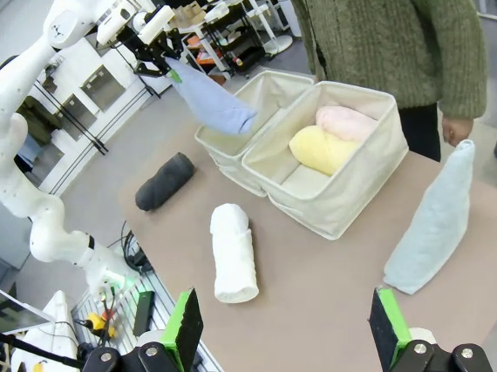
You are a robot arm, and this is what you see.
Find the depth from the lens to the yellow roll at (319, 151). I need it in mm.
670 millimeters
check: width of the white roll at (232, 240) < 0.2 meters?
yes
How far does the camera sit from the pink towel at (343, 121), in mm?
673 millimeters
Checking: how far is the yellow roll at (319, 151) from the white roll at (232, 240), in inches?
10.4 inches
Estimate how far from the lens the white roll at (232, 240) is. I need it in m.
0.629 meters
